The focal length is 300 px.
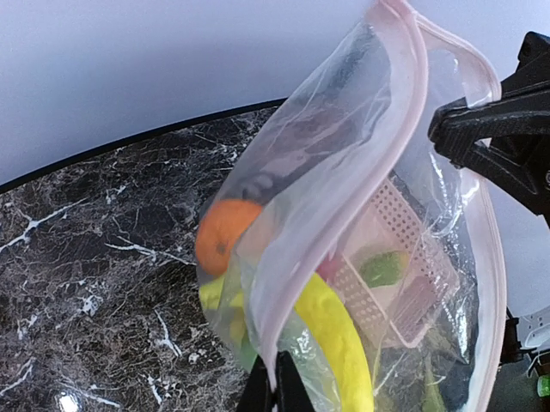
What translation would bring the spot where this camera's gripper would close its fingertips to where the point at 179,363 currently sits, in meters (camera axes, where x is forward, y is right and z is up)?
(0.247, -0.119, -0.152)

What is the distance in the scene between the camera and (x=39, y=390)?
0.250 metres

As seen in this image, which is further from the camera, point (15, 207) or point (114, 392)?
point (15, 207)

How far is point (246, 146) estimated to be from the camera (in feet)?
1.896

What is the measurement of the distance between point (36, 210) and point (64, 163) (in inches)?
3.97

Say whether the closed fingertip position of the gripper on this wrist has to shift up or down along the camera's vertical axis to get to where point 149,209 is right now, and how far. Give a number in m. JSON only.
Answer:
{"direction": "up", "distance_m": 0.051}

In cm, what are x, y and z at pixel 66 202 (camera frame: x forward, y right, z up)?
(39.5, -32.0, 0.7)

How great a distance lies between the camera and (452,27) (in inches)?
19.40

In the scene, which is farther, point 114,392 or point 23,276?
point 23,276

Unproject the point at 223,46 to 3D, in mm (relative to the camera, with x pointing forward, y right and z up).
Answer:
(478, -80, 291)

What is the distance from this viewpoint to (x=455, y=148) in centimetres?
9.3

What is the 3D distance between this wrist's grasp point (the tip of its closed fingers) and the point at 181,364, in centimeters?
31.3

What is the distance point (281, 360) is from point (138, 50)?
0.463 m

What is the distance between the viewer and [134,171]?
1.523ft

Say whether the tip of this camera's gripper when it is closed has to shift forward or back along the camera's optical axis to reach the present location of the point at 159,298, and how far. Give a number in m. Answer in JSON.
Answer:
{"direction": "forward", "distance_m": 0.284}

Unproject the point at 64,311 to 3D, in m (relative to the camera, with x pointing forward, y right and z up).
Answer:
(0.318, -0.276, -0.141)

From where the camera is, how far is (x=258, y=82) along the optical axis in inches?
24.36

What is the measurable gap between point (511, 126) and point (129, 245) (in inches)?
17.44

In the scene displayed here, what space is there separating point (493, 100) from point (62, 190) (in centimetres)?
52.6

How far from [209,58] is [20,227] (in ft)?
1.422

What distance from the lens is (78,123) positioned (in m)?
0.411

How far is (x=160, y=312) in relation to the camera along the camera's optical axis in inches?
14.44

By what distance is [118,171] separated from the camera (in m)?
0.454

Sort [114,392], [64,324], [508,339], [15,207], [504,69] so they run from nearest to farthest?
[114,392]
[64,324]
[15,207]
[508,339]
[504,69]

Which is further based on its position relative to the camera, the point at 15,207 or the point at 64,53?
the point at 15,207

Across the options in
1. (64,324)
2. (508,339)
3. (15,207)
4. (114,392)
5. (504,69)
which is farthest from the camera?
(504,69)

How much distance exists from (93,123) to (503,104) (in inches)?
21.02
